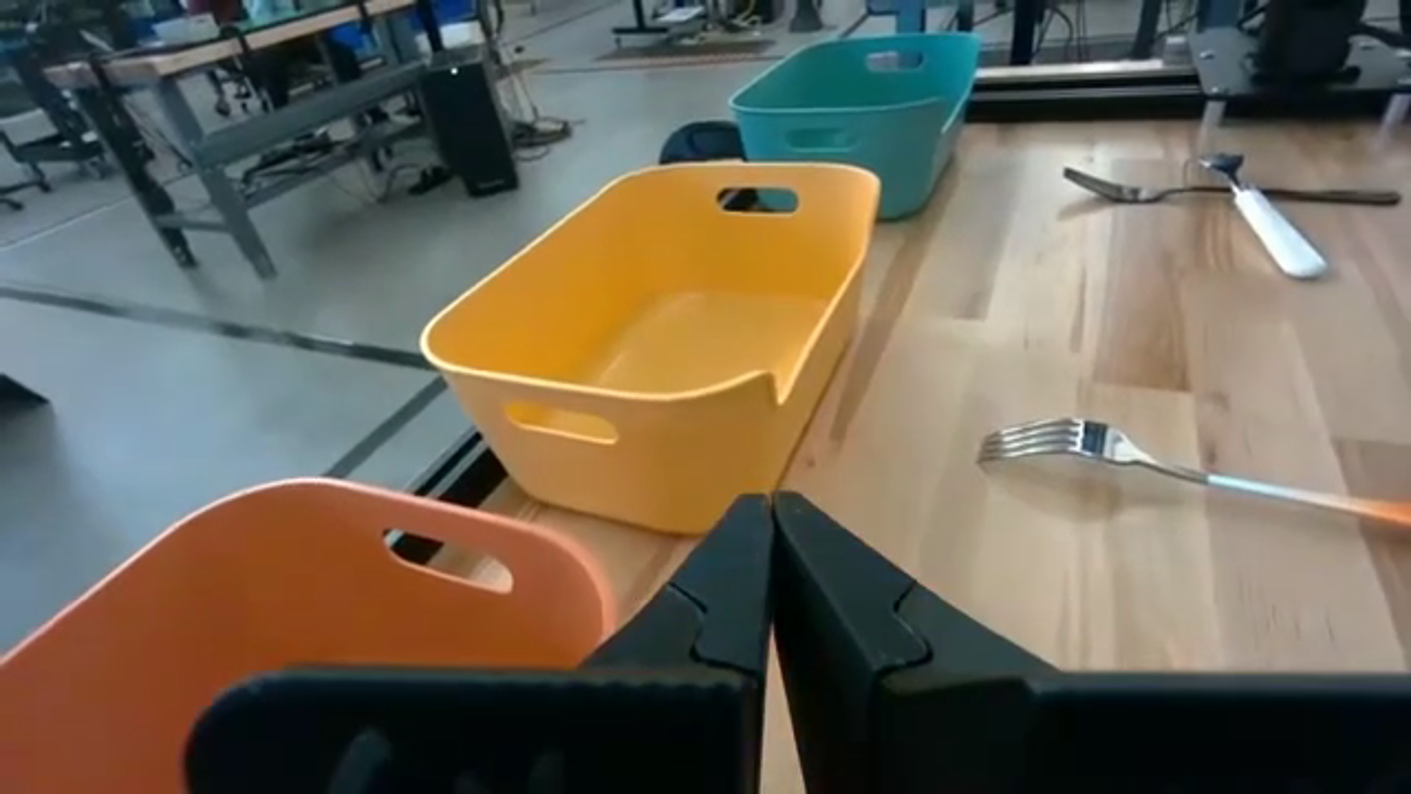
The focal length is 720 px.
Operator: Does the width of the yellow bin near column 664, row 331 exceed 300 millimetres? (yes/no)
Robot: No
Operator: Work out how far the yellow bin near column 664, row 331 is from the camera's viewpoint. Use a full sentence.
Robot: Seen from the camera, the yellow bin near column 664, row 331 lies at a depth of 397 millimetres.
